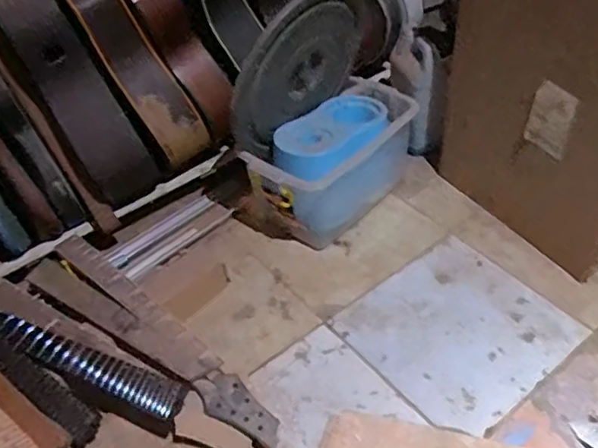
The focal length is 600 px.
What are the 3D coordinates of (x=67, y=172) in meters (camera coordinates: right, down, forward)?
(-0.545, -0.121, 1.455)

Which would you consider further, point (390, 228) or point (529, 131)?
point (390, 228)

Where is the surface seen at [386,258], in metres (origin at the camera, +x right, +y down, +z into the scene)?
(0.206, 0.081, 1.405)

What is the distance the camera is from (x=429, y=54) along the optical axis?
1.482m

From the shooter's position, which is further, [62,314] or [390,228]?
[390,228]

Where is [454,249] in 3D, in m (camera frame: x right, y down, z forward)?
(0.362, 0.059, 1.375)

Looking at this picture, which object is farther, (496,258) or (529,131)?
(496,258)

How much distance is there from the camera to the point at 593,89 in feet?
3.738

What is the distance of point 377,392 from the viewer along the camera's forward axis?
1.171 meters

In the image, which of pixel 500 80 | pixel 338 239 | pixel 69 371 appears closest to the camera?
pixel 69 371

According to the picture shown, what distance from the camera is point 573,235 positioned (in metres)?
1.274

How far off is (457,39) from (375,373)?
764mm

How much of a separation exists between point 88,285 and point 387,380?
2.196ft

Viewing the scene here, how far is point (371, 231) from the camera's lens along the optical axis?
1.455m

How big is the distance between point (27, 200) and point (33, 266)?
0.721 ft

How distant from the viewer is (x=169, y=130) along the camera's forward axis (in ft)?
4.589

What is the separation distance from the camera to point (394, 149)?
4.716ft

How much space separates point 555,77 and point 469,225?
424mm

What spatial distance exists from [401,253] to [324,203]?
0.219 meters

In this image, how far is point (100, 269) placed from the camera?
4.313 ft

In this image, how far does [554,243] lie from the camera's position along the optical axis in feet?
4.362

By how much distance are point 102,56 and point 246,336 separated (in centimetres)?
67.3

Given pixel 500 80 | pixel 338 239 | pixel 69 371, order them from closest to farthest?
pixel 69 371 → pixel 500 80 → pixel 338 239
